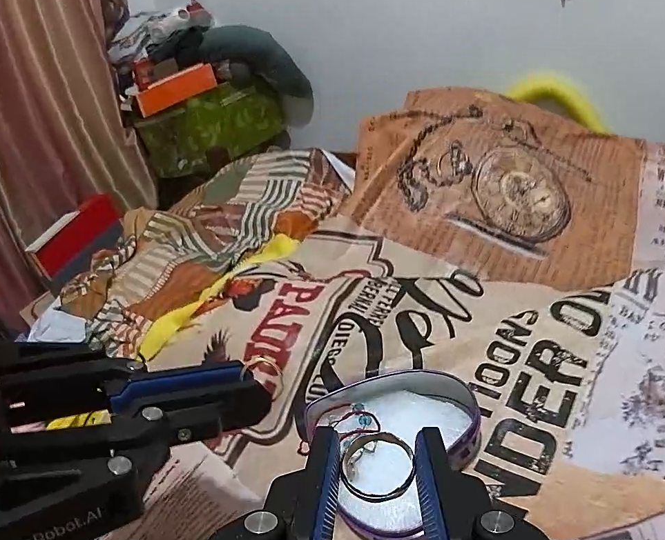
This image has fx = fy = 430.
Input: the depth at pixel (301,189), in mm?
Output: approx. 972 mm
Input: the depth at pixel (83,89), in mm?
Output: approx. 1424 mm
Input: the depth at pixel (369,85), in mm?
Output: approx. 1464 mm
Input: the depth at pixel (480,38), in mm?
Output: approx. 1136 mm
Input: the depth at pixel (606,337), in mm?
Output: approx. 259 mm
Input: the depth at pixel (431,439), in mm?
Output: approx. 104 mm
